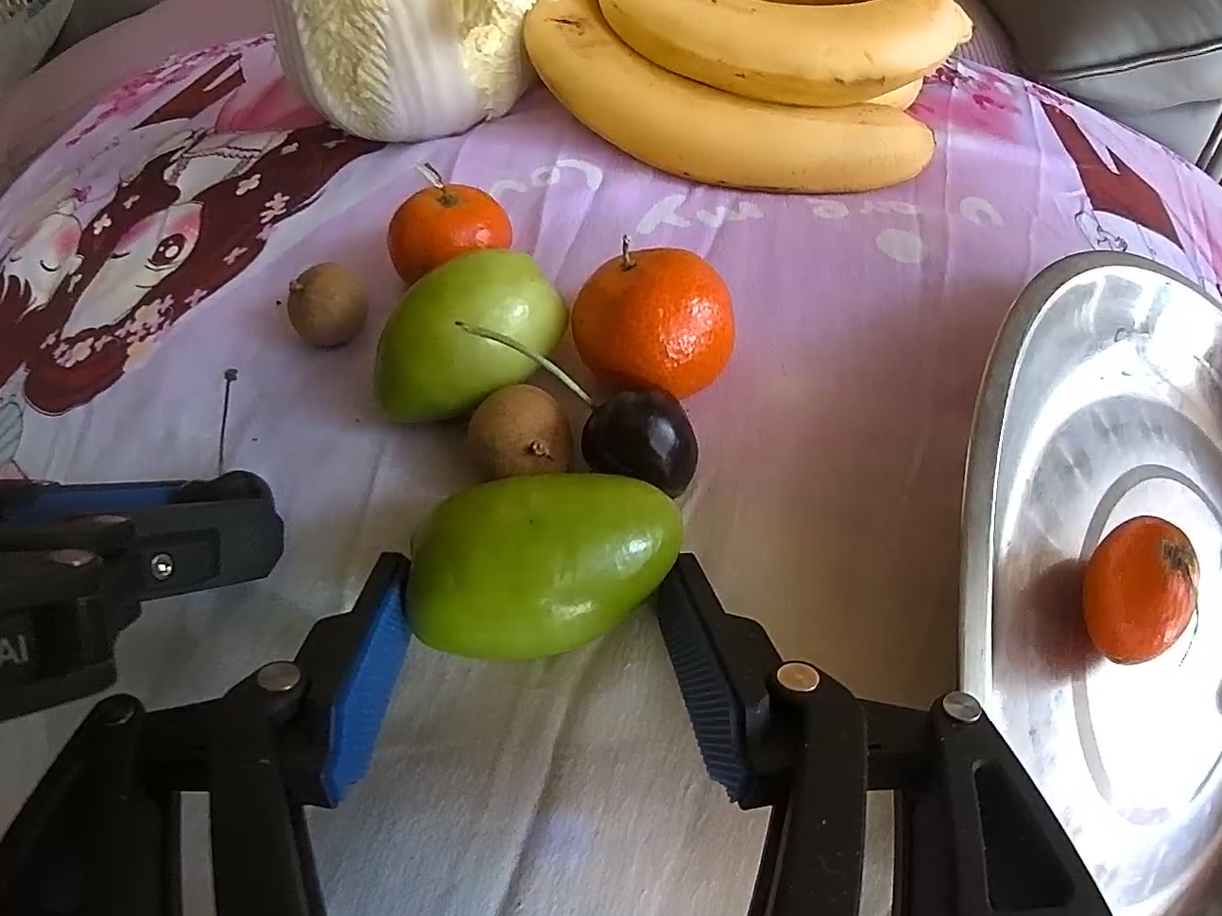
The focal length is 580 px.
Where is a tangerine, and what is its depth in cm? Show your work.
Pixel: (653, 319)
Opposite edges: (573, 303), (733, 333)
Size in the image = √((733 - 573)² + (333 - 303)²) = 163 px
Actual size ≈ 4.0 cm
Distance from the camera = focal length × actual size / size in the image = 580 × 4.0 / 163 = 14.2 cm
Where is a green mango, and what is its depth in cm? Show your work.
Pixel: (527, 566)
Opposite edges: (412, 566), (671, 566)
Size in the image = 671 - 412 = 259 px
Actual size ≈ 5.1 cm
Distance from the camera = focal length × actual size / size in the image = 580 × 5.1 / 259 = 11.4 cm
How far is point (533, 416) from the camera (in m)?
0.133
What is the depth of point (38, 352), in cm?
21.3
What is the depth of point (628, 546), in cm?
10.6
